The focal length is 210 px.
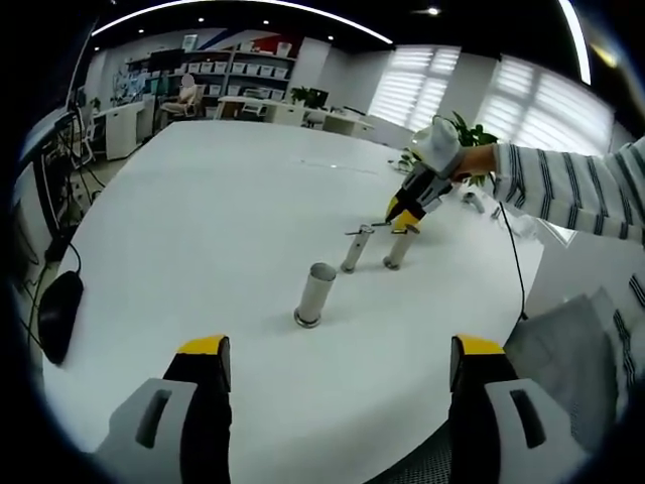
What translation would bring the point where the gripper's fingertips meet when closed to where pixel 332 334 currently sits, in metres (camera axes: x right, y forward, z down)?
(-0.008, 0.073, 0.024)

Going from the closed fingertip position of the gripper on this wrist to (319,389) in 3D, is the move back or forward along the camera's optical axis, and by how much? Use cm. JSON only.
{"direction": "forward", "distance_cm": 2.7}

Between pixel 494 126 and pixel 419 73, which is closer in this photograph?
pixel 494 126

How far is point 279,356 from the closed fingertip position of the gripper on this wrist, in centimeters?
7.3

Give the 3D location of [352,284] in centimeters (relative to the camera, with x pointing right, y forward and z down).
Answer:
(1.8, 24.7, 4.5)

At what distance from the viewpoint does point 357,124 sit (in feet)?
9.482

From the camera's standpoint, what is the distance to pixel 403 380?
0.542 feet

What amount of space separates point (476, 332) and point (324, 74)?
566.0cm

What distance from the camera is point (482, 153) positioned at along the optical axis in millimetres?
254

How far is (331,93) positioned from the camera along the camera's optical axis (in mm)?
4345

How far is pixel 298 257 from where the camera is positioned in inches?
10.02

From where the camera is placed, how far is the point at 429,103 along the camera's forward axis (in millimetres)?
2485

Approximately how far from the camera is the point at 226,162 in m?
0.407

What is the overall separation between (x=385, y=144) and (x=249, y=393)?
3.876 m

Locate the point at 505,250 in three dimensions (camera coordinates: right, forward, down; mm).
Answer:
(579, 564, 14)

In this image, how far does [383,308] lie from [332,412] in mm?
132

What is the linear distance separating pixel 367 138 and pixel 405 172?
2.742 m

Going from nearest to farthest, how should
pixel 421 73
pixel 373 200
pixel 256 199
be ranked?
pixel 256 199, pixel 373 200, pixel 421 73

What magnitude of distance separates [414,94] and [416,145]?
3.577 meters

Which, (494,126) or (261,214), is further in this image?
(494,126)

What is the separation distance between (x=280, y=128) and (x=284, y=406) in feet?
3.277

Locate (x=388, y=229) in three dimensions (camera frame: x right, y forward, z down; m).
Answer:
(0.094, 0.381, -0.031)

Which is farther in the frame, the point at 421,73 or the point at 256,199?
the point at 421,73

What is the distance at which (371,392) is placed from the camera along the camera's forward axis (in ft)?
0.494

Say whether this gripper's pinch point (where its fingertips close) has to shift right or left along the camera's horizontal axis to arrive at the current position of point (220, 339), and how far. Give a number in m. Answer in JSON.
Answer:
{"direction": "left", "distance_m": 0.064}

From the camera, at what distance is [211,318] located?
0.158 metres

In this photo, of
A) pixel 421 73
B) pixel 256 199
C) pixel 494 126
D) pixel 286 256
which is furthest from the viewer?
pixel 421 73
